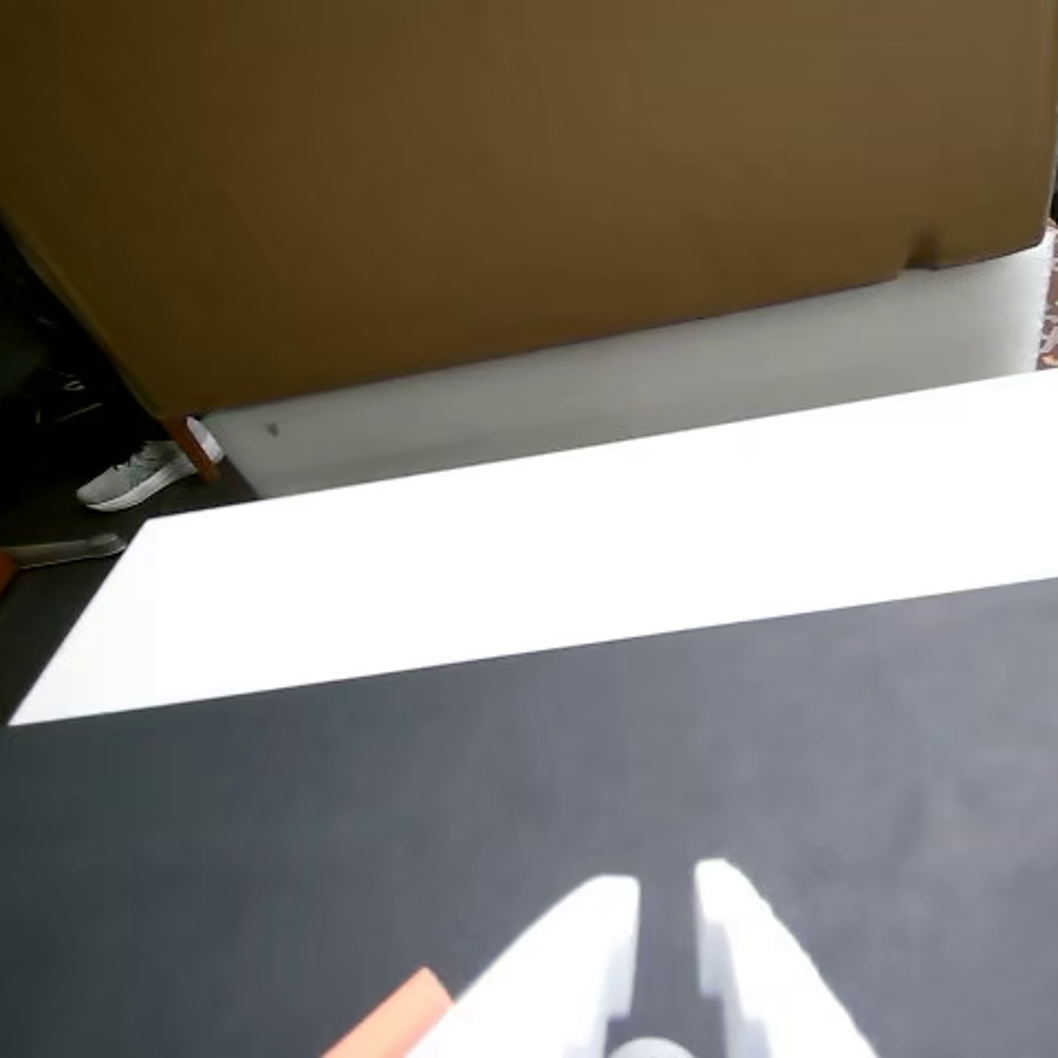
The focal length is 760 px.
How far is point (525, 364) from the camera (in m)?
0.35
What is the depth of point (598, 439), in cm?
37.7
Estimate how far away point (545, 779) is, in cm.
15.8
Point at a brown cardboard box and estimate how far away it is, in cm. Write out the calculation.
Location: (281, 197)
Opposite edges: (1, 207), (1043, 207)
Size in pixels = 1043 - 1 = 1042 px
Actual size ~ 40.6 cm
Distance from the camera = focal length * actual size / size in pixels = 760 * 40.6 / 1042 = 29.6 cm
